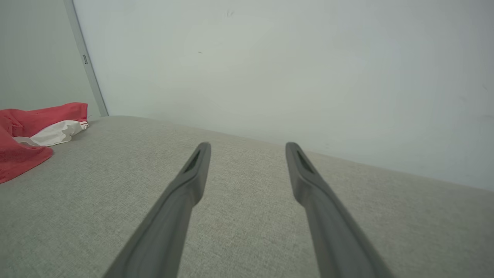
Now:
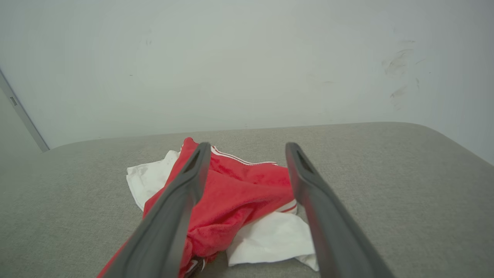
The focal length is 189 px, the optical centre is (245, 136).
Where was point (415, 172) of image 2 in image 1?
out of view
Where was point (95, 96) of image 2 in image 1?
[159, 70]
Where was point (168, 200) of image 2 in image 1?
on the gripper
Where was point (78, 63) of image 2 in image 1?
[150, 29]
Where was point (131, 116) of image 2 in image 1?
[189, 100]
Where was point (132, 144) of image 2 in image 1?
[180, 138]
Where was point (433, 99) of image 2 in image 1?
out of view
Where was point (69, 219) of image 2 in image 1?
[51, 257]
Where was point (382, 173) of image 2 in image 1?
out of view
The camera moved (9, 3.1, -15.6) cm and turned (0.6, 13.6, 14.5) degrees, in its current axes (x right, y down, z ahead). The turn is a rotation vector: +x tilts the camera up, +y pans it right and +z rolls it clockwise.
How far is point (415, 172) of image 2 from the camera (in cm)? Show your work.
Match in image 1: out of view, so can't triangulate
Depth by eye ≈ 27.9 cm
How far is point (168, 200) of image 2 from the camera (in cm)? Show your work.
Match in image 1: it moves with the camera, so can't triangulate
Depth by eye ≈ 7.2 cm
